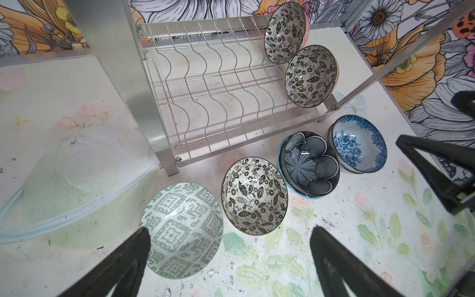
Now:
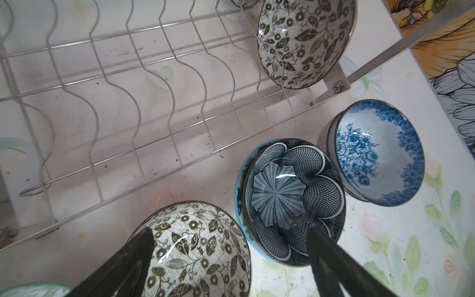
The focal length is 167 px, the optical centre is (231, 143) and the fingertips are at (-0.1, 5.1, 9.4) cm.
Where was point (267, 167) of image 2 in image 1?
[292, 150]
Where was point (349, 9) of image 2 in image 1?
[335, 68]
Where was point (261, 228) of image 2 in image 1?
[291, 181]
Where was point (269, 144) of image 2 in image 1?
[294, 134]
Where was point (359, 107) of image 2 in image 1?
[345, 119]
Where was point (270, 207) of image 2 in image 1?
[295, 173]
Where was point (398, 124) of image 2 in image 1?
[370, 130]
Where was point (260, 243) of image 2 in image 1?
[292, 186]
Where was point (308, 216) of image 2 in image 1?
[318, 180]
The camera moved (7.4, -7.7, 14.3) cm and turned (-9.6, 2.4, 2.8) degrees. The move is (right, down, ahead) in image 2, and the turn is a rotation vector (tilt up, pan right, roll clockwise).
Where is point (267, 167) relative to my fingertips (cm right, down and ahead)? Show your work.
Match in image 1: (292, 150)
Lens distortion: small
Corrected for the turn = (292, 150) rotated by (9.6, -2.4, -2.8) degrees = (284, 119)
Shift in y = 119 - 167 = -48 px
Pixels from centre = 119 - 143 = -24 px
Depth = (focal length × move down - pixels from centre × move ahead) / shift = (167 × (-7.7) - (-24) × 14.3) / (-48) = (-1285.9 - (-343.2)) / (-48) = -942.7 / (-48) = 19.6 cm
Right of the camera = (x - centre x) × depth / focal length = (267 - 231) × 19.6 / 167 = 4.2 cm
Down from the camera = (y - centre y) × depth / focal length = (167 - 143) × 19.6 / 167 = 2.8 cm
Offset = (right, down, depth) - fingertips = (4.2, 2.8, 19.6) - (-0.1, 5.1, 9.4) = (4.3, -2.3, 10.2) cm
Between the fingers? no
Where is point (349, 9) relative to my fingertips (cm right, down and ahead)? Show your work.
Match in image 1: (335, 68)
Lens distortion: small, but non-square pixels can throw off triangulation
Depth by eye ≈ 16.2 cm
Right of the camera ≈ 11.5 cm
Down from the camera ≈ -12.1 cm
Offset = (right, down, depth) - fingertips = (11.5, -12.1, 16.2) - (-0.1, 5.1, 9.4) = (11.6, -17.2, 6.8) cm
Between the fingers? no
